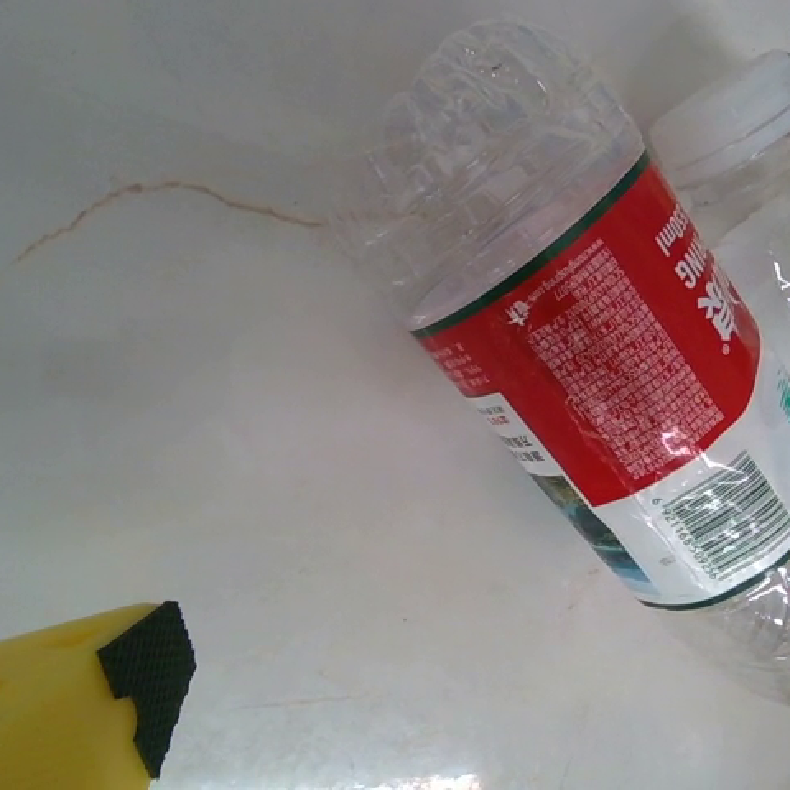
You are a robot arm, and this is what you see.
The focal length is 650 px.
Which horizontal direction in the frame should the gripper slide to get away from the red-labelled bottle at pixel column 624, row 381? left
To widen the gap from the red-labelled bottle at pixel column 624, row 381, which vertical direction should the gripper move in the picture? down
